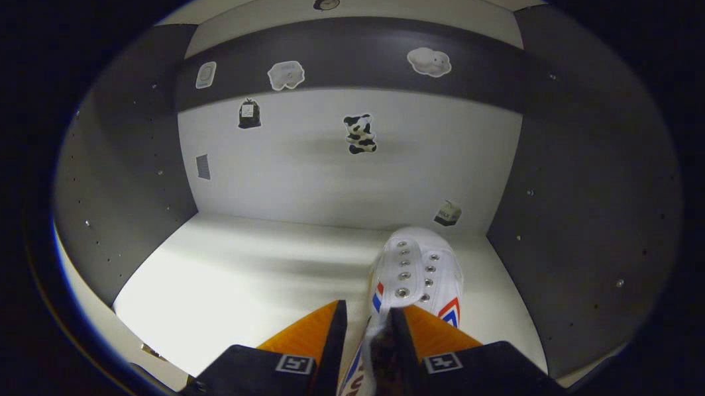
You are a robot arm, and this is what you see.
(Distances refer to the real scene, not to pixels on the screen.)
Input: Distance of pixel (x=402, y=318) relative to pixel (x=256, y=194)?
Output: 266 mm
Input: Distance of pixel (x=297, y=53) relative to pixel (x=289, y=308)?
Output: 313 mm
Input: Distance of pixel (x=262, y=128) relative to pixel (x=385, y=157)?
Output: 162 mm
